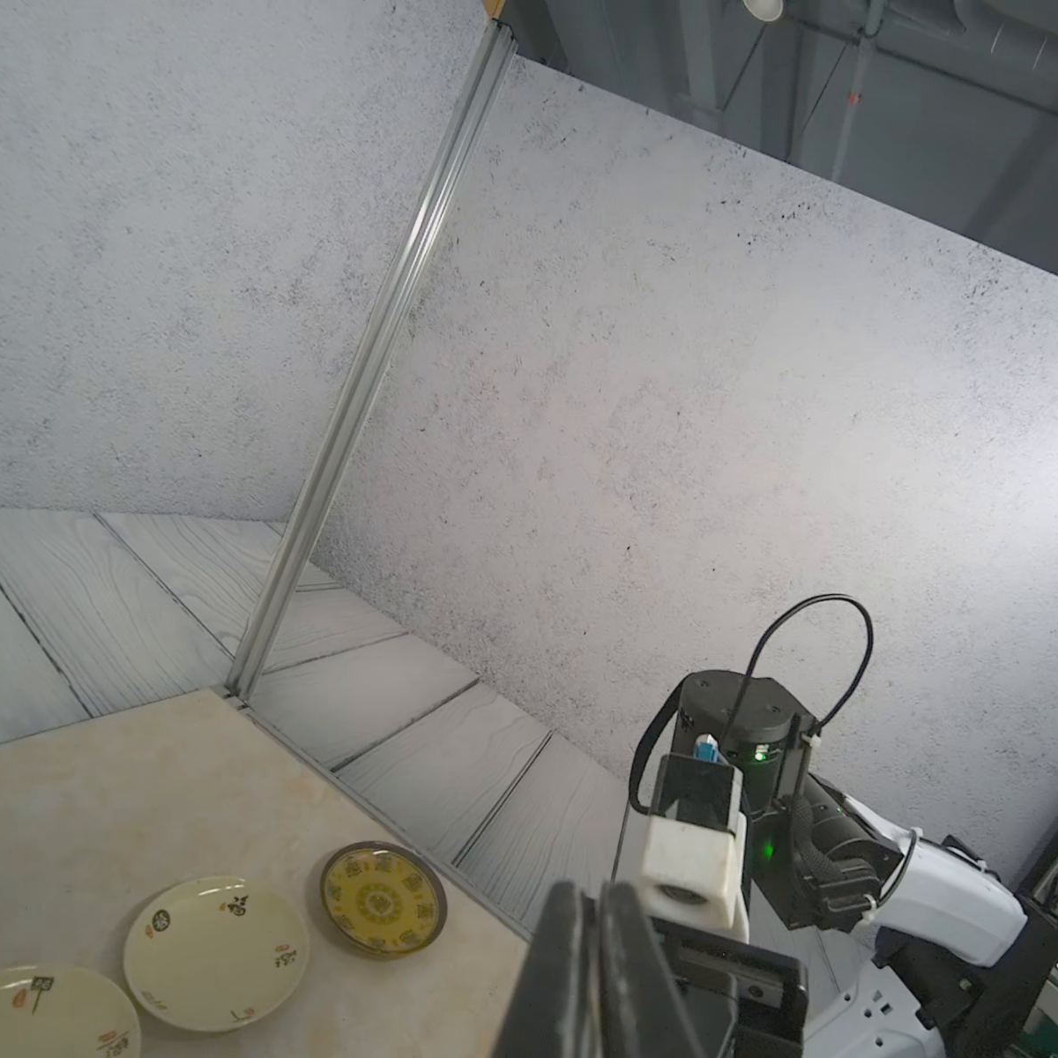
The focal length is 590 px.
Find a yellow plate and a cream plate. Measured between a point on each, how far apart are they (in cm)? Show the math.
Yellow plate: pixel (380, 887), depth ~ 68.8 cm
Cream plate: pixel (215, 945), depth ~ 54.5 cm
Difference across the image ~ 10.9 cm
Depth difference = 68.8 - 54.5 = 14.3 cm
Straight-line distance = sqrt(difference across the image**2 + depth difference**2) = sqrt(10.9**2 + 14.3**2) = 18.0 cm
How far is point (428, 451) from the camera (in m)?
0.842
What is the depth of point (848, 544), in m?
0.695
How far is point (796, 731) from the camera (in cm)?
30.1
